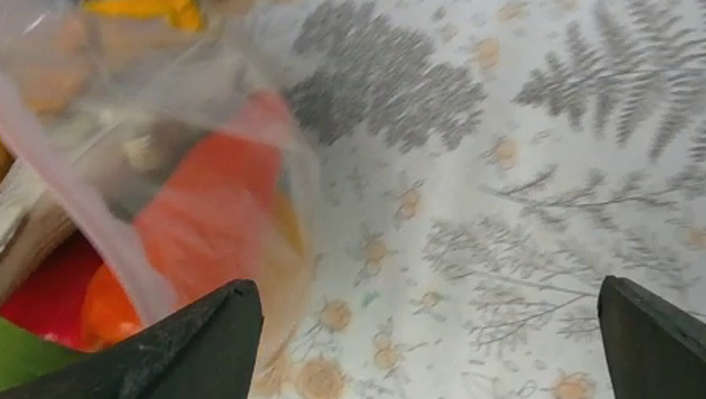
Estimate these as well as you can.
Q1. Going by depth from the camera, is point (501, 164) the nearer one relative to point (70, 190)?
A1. Nope.

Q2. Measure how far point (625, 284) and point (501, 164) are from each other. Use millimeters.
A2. 238 millimetres.

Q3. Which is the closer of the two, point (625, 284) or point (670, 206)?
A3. Point (625, 284).

